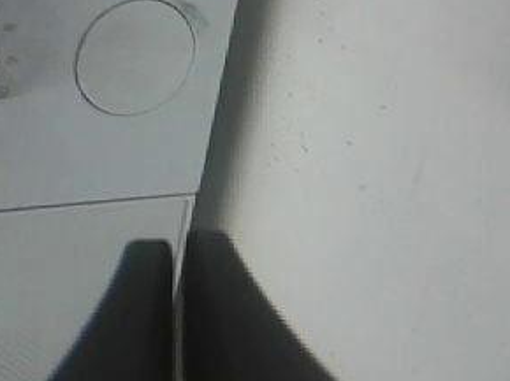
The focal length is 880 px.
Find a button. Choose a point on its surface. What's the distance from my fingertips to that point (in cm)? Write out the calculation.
Where the fingertips would meet: pixel (159, 299), depth: about 12.0 cm
Button: pixel (136, 57), depth: about 23.8 cm
Forward = object depth - fingertip depth = 23.8 - 12.0 = 11.8 cm
Right of the fingertips: about -0.6 cm
Down from the fingertips: about -3.5 cm
Straight-line distance = sqrt(forward^2 + right^2 + down^2) = sqrt(11.8^2 + (-0.6)^2 + (-3.5)^2) = 12.3 cm
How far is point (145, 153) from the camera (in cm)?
25.3
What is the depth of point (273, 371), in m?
0.08
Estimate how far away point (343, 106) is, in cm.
22.5
